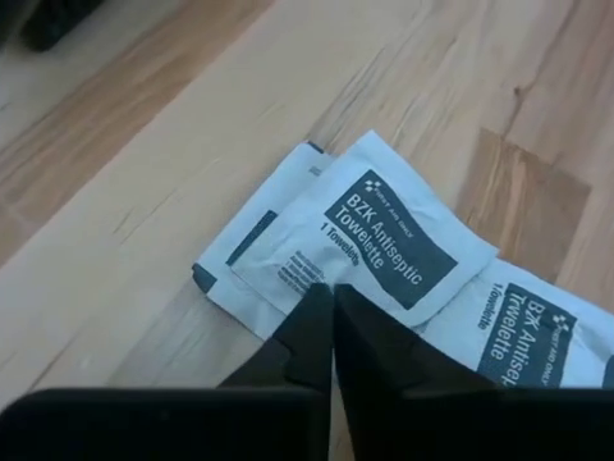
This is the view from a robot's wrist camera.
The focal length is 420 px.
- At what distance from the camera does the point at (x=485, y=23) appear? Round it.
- Somewhere near 16 centimeters.
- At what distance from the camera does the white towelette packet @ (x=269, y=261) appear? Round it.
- Somewhere near 12 centimeters.
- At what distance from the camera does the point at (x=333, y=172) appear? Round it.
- Somewhere near 13 centimeters.
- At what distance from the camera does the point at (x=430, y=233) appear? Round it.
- Somewhere near 12 centimeters.
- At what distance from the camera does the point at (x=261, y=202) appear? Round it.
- Somewhere near 12 centimeters.
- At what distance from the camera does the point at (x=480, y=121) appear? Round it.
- Somewhere near 14 centimeters.
